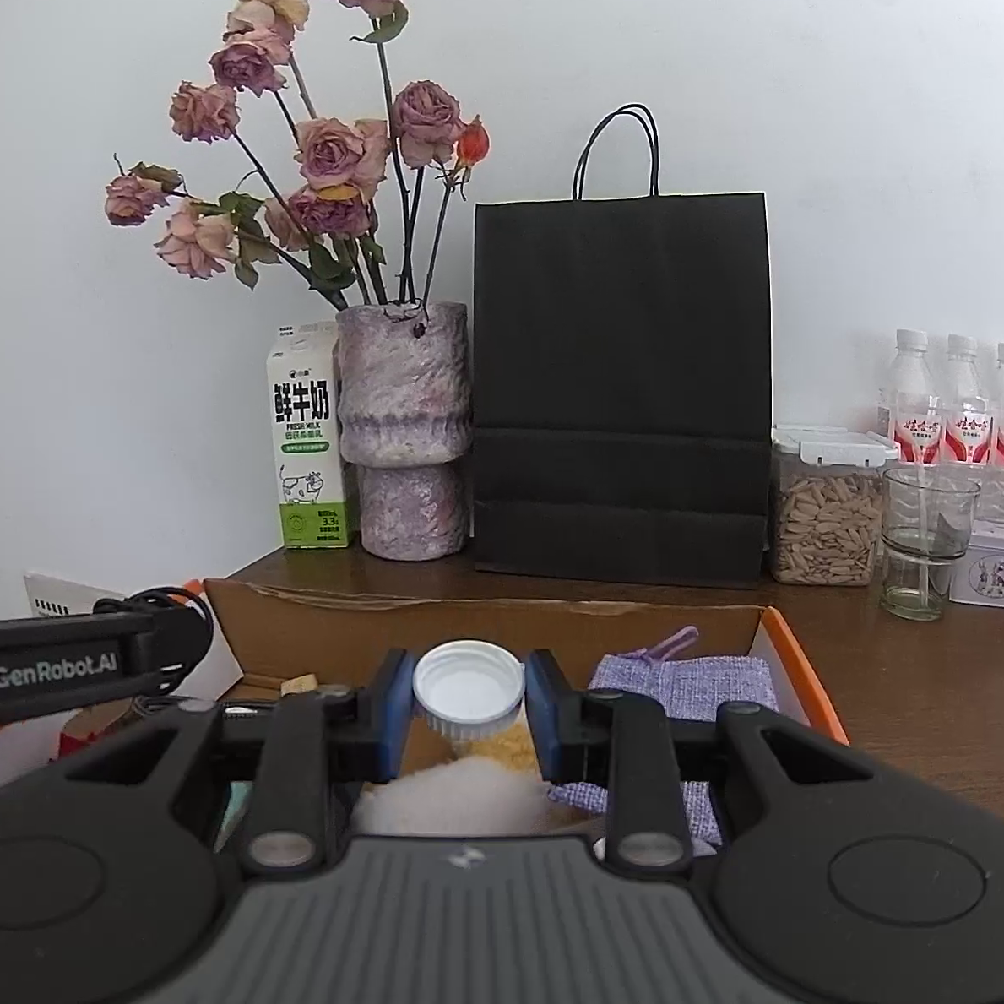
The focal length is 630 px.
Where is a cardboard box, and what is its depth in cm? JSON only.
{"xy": [282, 632], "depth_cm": 35.7}
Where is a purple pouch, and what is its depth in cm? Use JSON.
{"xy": [690, 689], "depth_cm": 21.5}
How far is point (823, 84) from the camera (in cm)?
43.9
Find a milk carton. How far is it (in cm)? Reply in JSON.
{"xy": [301, 365], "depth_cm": 60.0}
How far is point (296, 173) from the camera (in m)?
0.639
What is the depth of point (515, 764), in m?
0.215
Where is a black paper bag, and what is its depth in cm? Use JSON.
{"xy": [620, 319], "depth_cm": 48.4}
